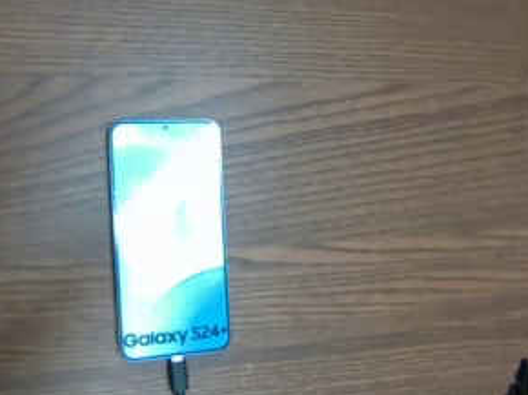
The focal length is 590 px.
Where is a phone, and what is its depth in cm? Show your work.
Location: (162, 150)
Edges: (163, 120), (174, 355)
Size in pixels = √((174 − 163)² + (355 − 120)²) = 235 px
Physical size ≈ 15.7 cm
Depth = focal length × physical size / size in pixels = 590 × 15.7 / 235 = 39.4 cm
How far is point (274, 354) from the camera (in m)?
0.425
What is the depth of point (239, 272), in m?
0.420
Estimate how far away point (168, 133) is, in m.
0.400
